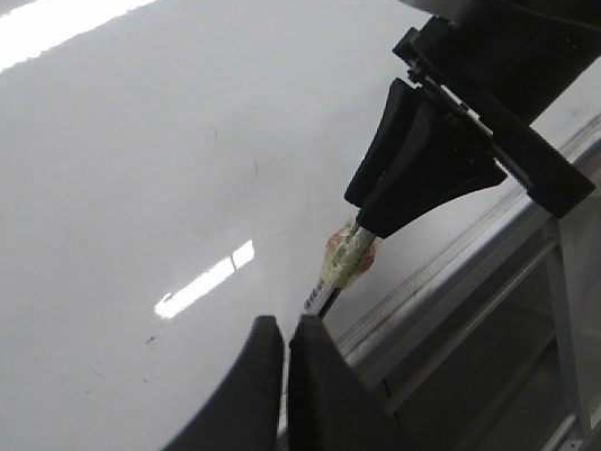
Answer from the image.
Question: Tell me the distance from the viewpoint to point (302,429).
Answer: 8.3 cm

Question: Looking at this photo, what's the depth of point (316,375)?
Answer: 8.7 cm

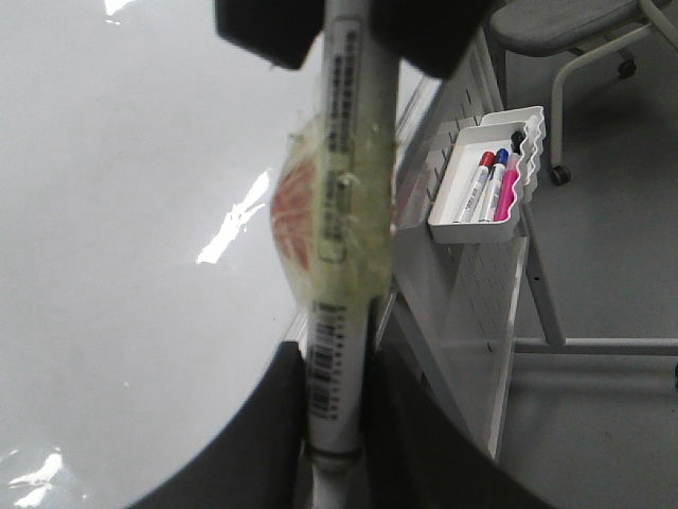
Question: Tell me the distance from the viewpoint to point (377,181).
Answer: 10.1 cm

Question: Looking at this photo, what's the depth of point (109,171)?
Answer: 28.0 cm

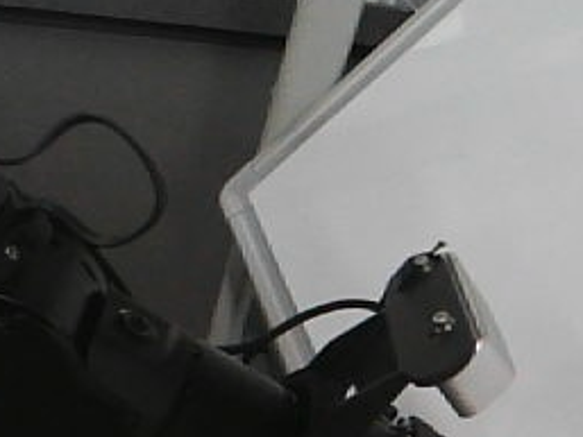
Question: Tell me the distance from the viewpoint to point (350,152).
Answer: 64.7 cm

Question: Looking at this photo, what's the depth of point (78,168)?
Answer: 104.7 cm

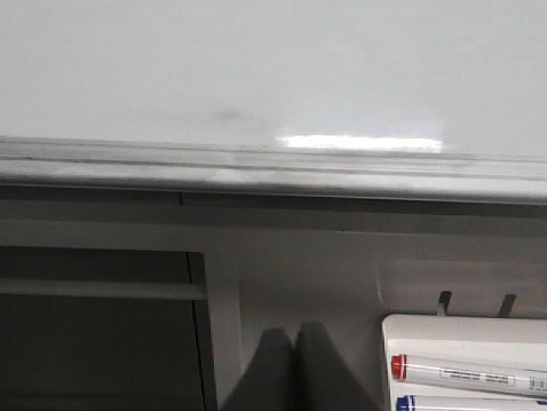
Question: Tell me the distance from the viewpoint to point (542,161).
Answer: 25.3 cm

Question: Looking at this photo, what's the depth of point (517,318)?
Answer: 36.5 cm

